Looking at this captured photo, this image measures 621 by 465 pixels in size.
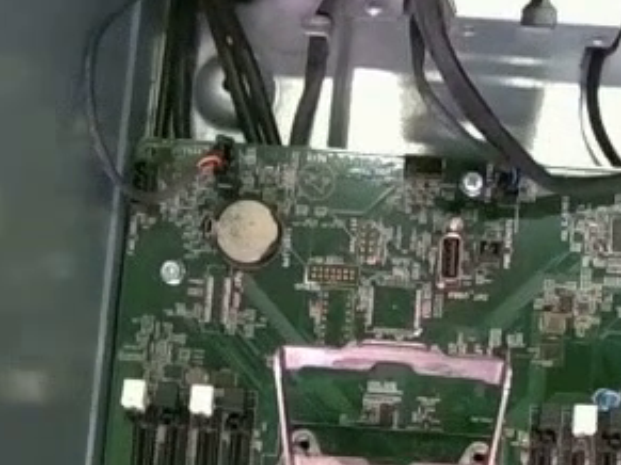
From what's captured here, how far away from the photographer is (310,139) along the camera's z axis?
29.9 cm

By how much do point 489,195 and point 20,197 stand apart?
0.141m

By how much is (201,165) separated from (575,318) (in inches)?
4.95

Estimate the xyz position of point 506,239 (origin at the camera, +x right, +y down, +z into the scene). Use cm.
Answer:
(6.3, 0.2, 27.0)

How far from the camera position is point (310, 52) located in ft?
1.003

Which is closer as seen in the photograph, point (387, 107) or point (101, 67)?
point (101, 67)

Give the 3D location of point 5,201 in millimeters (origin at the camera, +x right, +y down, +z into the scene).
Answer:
(-70, -7, 203)

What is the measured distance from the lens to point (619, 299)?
0.860 ft

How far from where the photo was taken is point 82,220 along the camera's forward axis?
0.827 ft

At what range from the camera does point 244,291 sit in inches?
10.84

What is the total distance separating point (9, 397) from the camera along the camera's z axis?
211mm

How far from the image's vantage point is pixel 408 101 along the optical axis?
298 mm

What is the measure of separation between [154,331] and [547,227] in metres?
0.130

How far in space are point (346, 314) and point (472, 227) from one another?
0.049 meters

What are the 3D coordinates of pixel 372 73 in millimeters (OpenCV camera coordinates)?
(22, -55, 301)

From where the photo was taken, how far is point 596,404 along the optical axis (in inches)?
10.02

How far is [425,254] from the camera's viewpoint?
0.892 ft

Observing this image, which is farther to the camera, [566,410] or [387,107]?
[387,107]

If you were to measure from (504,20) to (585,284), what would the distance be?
0.101 meters

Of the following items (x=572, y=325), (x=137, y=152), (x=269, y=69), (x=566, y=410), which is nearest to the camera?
(x=566, y=410)

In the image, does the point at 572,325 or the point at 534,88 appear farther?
the point at 534,88

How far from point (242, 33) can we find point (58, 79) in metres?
0.088

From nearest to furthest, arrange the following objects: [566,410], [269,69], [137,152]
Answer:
[566,410] < [137,152] < [269,69]
